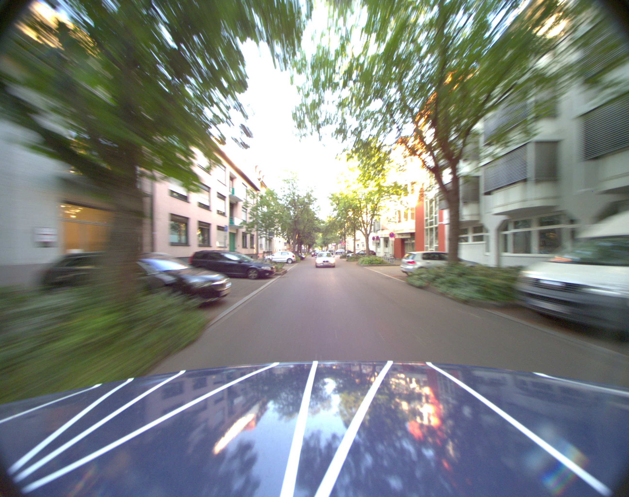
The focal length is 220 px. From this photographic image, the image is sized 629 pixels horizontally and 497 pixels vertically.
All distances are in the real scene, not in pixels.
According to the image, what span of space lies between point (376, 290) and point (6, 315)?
9.55 meters

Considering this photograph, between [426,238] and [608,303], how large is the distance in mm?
20741

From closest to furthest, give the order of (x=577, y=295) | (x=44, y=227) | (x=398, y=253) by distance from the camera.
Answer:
(x=577, y=295) → (x=44, y=227) → (x=398, y=253)

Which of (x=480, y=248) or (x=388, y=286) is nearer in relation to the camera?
(x=388, y=286)

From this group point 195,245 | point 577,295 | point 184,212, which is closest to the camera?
point 577,295

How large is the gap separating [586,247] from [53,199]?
49.9 ft

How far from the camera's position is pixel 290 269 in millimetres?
19059

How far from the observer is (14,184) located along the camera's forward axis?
6572mm

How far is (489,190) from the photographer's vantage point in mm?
12314

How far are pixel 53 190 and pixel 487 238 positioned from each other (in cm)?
2146

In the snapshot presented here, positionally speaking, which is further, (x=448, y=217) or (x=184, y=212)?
(x=184, y=212)

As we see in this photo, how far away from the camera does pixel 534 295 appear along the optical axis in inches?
175

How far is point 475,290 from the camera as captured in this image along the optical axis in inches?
253

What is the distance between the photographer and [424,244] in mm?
23022

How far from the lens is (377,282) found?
11.4m

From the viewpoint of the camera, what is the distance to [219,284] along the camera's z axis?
20.1 ft

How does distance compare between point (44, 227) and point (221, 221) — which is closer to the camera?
point (44, 227)

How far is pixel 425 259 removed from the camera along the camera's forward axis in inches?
460

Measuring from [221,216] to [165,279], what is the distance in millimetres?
16026

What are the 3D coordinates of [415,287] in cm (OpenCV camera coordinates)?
(425, 154, 942)

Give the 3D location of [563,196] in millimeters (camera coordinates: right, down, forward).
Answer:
(10946, -2413, 9757)

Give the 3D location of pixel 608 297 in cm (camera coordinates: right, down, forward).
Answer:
(466, 74, 352)

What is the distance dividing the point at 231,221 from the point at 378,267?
15.1m
